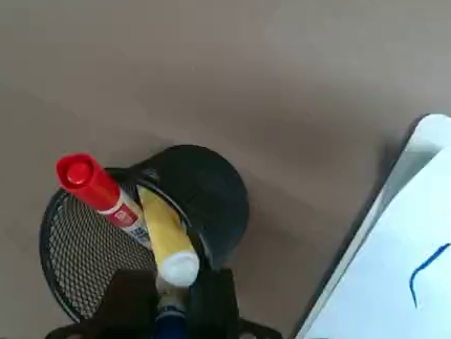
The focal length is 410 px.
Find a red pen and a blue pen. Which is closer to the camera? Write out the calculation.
Red pen: pixel (98, 190), depth: about 15.6 cm
Blue pen: pixel (167, 336), depth: about 12.7 cm
Compare the depths: 12.7 < 15.6
Closer to the camera: blue pen
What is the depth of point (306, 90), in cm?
23.9
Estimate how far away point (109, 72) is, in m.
0.278
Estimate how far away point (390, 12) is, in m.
0.218
